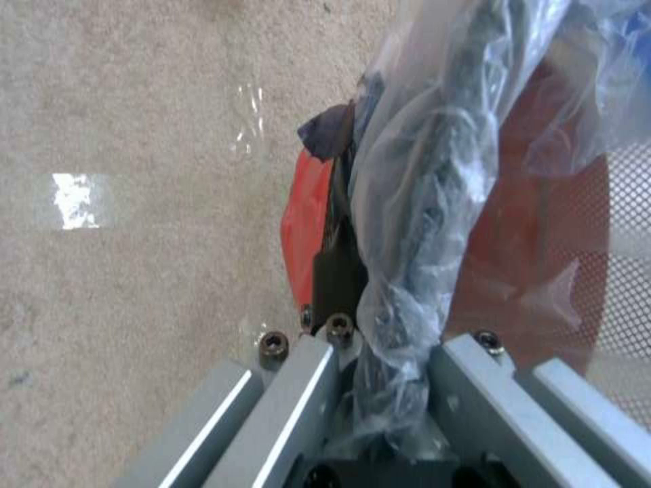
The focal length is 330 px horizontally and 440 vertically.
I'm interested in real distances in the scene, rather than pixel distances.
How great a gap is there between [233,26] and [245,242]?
201mm

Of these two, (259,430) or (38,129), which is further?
(38,129)

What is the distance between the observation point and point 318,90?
45.2 cm

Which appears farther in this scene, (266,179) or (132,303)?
(266,179)

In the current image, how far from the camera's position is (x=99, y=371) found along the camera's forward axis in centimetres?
34.8

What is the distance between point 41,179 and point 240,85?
221 mm

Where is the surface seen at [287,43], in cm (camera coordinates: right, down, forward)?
(-5.0, -19.5, 43.4)

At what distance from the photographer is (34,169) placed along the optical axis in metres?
0.325

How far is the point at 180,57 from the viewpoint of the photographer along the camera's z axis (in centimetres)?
38.0

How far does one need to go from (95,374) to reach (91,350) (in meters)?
0.020

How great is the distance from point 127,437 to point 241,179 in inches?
9.90

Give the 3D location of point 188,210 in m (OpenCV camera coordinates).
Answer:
(-0.160, -0.026, 0.384)

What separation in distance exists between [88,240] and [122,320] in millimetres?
72

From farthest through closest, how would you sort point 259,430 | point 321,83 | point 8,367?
point 321,83 > point 8,367 > point 259,430

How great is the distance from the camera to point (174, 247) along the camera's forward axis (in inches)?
14.89

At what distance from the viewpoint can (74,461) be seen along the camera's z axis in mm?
338

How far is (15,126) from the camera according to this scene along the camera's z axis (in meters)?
0.319

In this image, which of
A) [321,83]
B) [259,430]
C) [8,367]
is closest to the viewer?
[259,430]

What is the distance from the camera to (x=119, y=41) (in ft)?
1.165

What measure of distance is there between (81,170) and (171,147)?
89 mm

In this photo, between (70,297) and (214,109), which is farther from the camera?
(214,109)

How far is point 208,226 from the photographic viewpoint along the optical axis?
0.393 meters

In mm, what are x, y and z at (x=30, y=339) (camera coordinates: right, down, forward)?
(-295, 76, 324)
